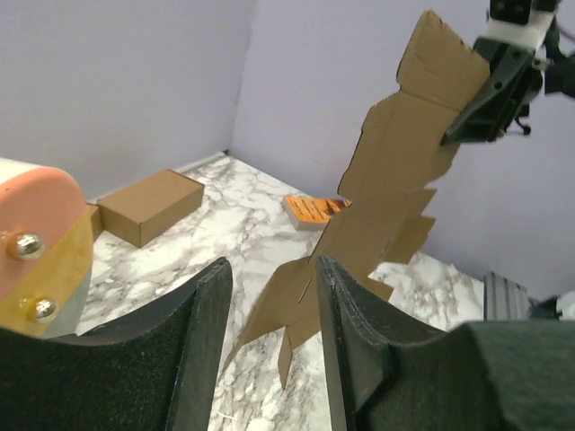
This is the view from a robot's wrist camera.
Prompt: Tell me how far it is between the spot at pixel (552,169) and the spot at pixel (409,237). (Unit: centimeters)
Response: 44.3 cm

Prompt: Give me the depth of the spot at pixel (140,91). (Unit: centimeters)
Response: 64.1 cm

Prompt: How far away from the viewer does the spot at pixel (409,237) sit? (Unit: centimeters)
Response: 46.2 cm

